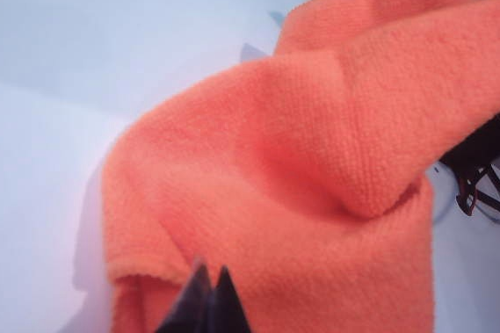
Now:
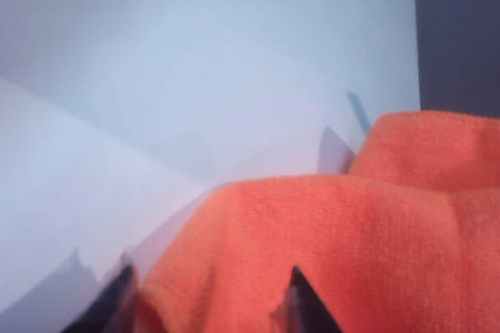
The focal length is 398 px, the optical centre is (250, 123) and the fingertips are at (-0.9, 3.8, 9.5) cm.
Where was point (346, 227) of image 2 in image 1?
[252, 111]
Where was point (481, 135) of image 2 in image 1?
out of view
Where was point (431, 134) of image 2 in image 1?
[329, 13]
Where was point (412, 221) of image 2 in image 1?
[299, 85]
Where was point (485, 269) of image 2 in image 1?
[369, 103]
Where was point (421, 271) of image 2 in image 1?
[313, 126]
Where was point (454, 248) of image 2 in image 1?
[339, 94]
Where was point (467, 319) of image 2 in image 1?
[360, 154]
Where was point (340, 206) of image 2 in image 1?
[240, 98]
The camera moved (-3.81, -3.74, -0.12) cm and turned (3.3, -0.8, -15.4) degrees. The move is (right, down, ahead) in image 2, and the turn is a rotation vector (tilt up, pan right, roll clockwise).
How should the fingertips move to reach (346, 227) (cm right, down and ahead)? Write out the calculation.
Same point in image 1: (252, 111)
Lens distortion: small
Corrected for the turn = (252, 111) rotated by (-3.3, 0.8, 15.4) degrees = (258, 135)
Parallax in y = 135 − 227 = -92 px
Pixels from centre = 135 − 123 = 12 px
Depth = (focal length × move down − pixels from centre × move ahead) ÷ parallax = (398 × (-3.74) − 12 × (-0.12)) ÷ (-92) = (-1488.52 − (-1.44)) ÷ (-92) = -1487.08 ÷ (-92) = 16.2 cm
Right of the camera = (x − centre x) × depth ÷ focal length = (346 − 250) × 16.2 ÷ 398 = 3.9 cm
Down from the camera = (y − centre y) × depth ÷ focal length = (227 − 123) × 16.2 ÷ 398 = 4.2 cm
From the fingertips = (right, down, depth) − fingertips = (3.9, 4.2, 16.2) − (-0.9, 3.8, 9.5) = (4.8, 0.4, 6.7) cm
Between the fingers? no
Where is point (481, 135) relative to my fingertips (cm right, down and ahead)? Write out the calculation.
Same point in image 1: out of view, so can't triangulate
Estimated depth ≈ 20.1 cm
Right of the camera = (x − centre x) × depth ÷ focal length = (481 − 250) × 20.1 ÷ 398 = 11.7 cm
Down from the camera = (y − centre y) × depth ÷ focal length = (135 − 123) × 20.1 ÷ 398 = 0.6 cm
From the fingertips = (right, down, depth) − fingertips = (11.7, 0.6, 20.1) − (-0.9, 3.8, 9.5) = (12.6, -3.2, 10.6) cm
Between the fingers? no
